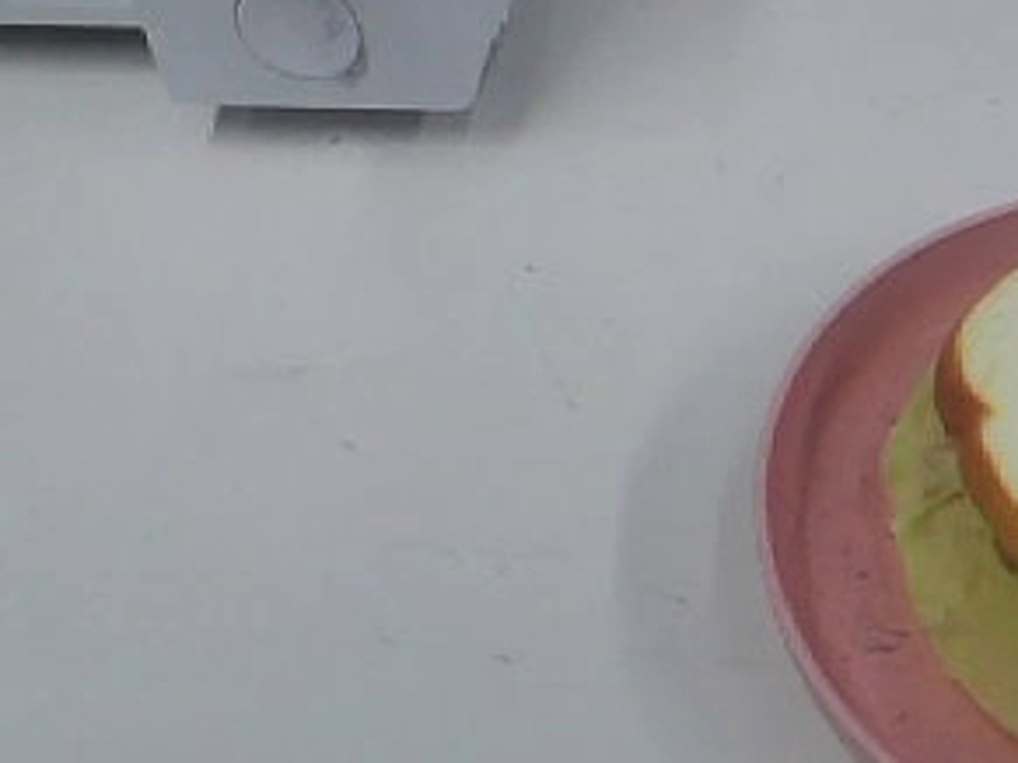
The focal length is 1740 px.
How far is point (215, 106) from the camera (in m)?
0.547
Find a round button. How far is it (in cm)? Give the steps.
Pixel: (292, 19)
Opposite edges: (239, 26), (358, 26)
Span in the image = 358 − 239 = 119 px
True span ≈ 3.4 cm
Distance from the camera = focal length × true span / span in the image = 1740 × 3.4 / 119 = 49.7 cm
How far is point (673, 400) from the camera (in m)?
0.468
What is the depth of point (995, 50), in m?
0.556
